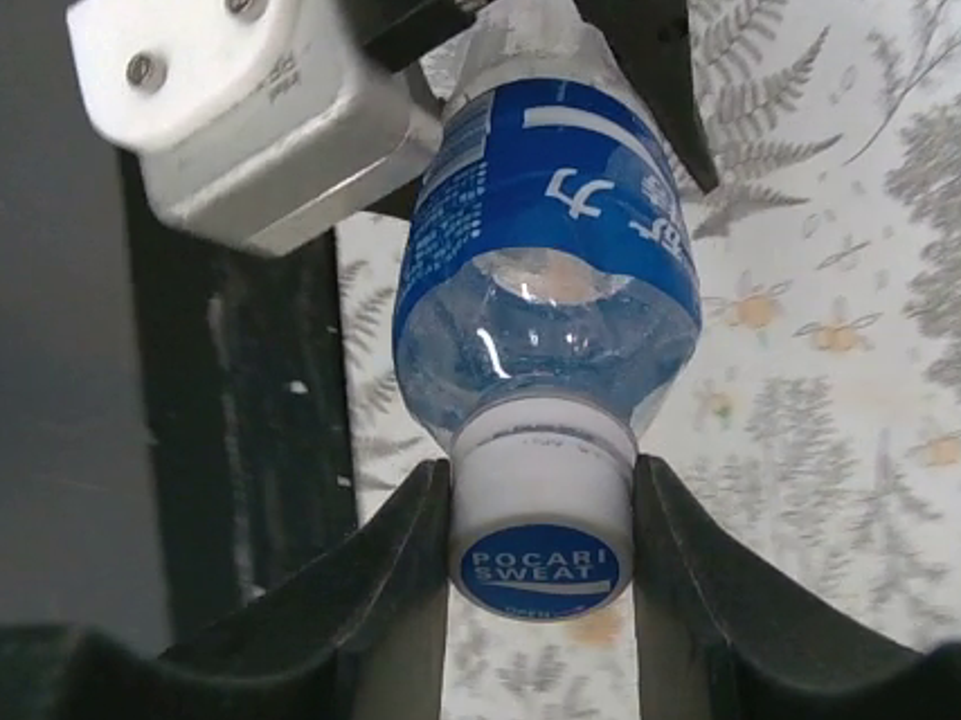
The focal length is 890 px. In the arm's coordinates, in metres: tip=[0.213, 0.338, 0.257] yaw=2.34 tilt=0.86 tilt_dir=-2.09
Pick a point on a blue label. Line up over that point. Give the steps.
Blue label: pixel (516, 559)
Going straight down, the gripper lands at: (546, 478)
Gap right in the picture ≈ 0.013 m (as if seen from straight overhead; perspective puts the point's pixel left of the landing spot)
Gap up in the picture ≈ 0.001 m
Picture right, in the arm's axes = (cos(yaw), sin(yaw)) = (cos(2.34), sin(2.34)) = (-0.696, 0.718)
Picture up, in the arm's axes = (-sin(yaw), cos(yaw)) = (-0.718, -0.696)
Move = gap right × picture right + gap up × picture up = 0.013 × (-0.696, 0.718) + 0.001 × (-0.718, -0.696) = (-0.010, 0.009) m
Target = tip + move = (0.213, 0.338) + (-0.010, 0.009) = (0.203, 0.347) m
Distance to move = √((-0.010)² + 0.009²) = 0.013 m
Lined up before the move (within 0.02 m)? 0.013 < 0.02, so yes
